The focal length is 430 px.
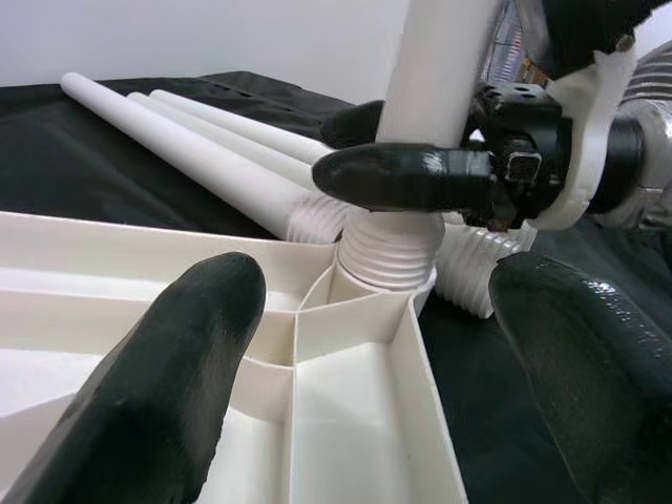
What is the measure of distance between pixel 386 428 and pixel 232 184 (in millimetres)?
190

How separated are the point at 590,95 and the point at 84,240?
231mm

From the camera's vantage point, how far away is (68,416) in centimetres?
5.5

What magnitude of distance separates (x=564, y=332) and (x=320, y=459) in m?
0.113

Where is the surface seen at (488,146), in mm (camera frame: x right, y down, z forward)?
(59, -42, 170)

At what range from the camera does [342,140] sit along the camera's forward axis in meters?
0.223

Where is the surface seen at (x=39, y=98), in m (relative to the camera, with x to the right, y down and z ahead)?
(-0.309, -0.156, 0.431)

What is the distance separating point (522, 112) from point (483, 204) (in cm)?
3.7

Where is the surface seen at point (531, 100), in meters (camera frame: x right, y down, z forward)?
(0.074, -0.059, 0.166)

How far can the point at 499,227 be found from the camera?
0.179m

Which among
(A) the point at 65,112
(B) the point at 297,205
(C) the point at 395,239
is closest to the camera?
(C) the point at 395,239

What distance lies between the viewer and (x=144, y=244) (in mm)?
215

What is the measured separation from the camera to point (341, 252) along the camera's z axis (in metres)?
0.214

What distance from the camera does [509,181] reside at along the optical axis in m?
0.166

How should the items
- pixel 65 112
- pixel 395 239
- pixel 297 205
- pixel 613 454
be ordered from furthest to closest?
pixel 65 112
pixel 297 205
pixel 395 239
pixel 613 454

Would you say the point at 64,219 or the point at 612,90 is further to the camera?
the point at 64,219

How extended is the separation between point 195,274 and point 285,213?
175 millimetres

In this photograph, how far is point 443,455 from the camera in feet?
0.461

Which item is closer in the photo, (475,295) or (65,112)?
(475,295)

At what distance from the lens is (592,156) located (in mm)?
159

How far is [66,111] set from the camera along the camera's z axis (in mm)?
415

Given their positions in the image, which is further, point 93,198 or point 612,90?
point 93,198

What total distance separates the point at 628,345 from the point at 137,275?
0.214 m
